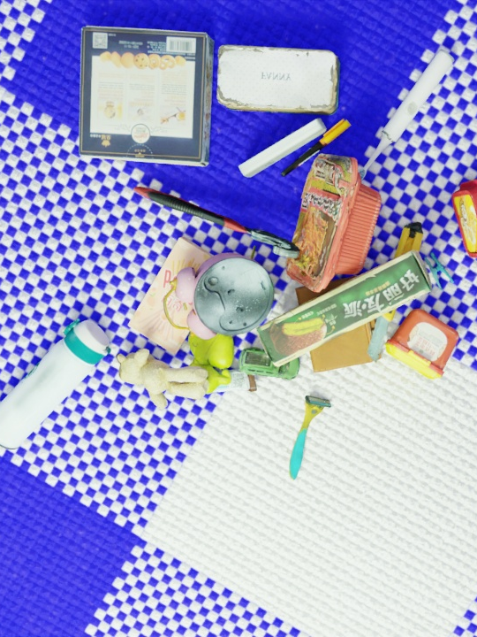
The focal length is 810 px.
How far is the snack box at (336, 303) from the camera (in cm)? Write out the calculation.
Edge pixels: (264, 349), (428, 266)
Real size parallel to the image plane ≈ 25.4 cm
Apparent size = √((428 - 264)² + (349 - 266)²) = 184 px
Depth = focal length × real size / apparent size = 810 × 25.4 / 184 = 111.8 cm
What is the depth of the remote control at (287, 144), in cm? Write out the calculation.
Edge pixels: (241, 173), (324, 123)
Real size parallel to the image plane ≈ 13.9 cm
Apparent size = √((324 - 241)² + (173 - 123)²) = 97 px
Depth = focal length × real size / apparent size = 810 × 13.9 / 97 = 116.1 cm
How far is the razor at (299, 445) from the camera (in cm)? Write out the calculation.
Edge pixels: (314, 396), (293, 479)
Real size parallel to the image plane ≈ 13.0 cm
Apparent size = √((314 - 293)² + (479 - 396)²) = 86 px
Depth = focal length × real size / apparent size = 810 × 13.0 / 86 = 122.4 cm
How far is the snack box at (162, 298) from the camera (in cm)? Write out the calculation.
Edge pixels: (205, 250), (151, 342)
Real size parallel to the image plane ≈ 15.9 cm
Apparent size = √((205 - 151)² + (342 - 250)²) = 107 px
Depth = focal length × real size / apparent size = 810 × 15.9 / 107 = 120.4 cm
